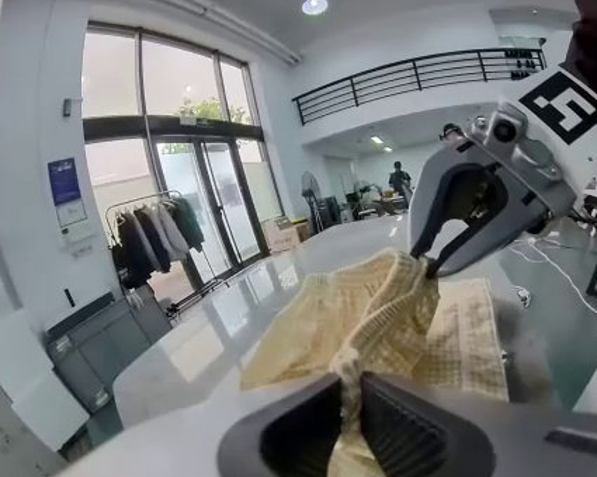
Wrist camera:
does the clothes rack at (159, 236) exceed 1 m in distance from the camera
Yes.

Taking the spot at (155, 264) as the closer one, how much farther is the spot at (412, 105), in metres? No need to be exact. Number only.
1.77

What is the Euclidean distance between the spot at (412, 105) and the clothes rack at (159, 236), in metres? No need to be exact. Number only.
5.16

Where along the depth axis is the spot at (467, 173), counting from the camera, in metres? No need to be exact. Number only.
0.13

